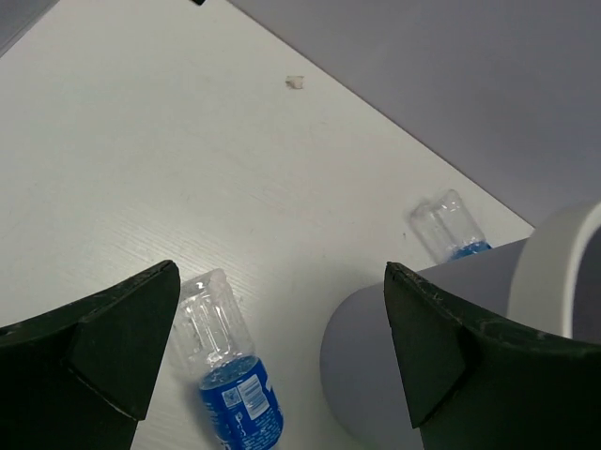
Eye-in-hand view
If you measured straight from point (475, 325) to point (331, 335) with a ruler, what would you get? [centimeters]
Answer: Close to 35.0 centimeters.
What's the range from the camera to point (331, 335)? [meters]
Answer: Around 0.416 meters.
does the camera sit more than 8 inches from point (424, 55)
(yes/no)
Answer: Yes
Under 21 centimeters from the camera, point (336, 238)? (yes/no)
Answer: No
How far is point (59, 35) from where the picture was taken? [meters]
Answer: Maybe 0.387 meters.
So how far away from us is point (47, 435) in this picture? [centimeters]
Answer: It's roughly 7.5 centimeters from the lens.
